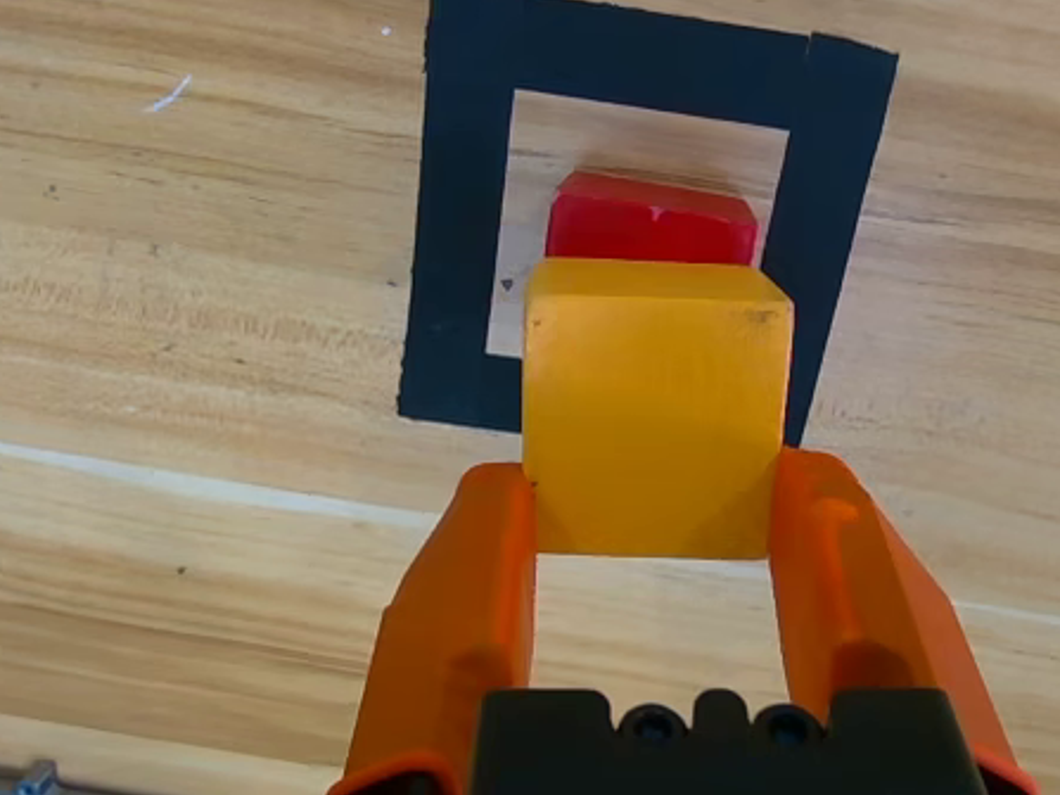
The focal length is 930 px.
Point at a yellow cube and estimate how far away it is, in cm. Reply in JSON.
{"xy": [653, 357], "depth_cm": 14.1}
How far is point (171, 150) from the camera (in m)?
0.216
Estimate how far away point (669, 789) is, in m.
0.074
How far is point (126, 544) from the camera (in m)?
0.256
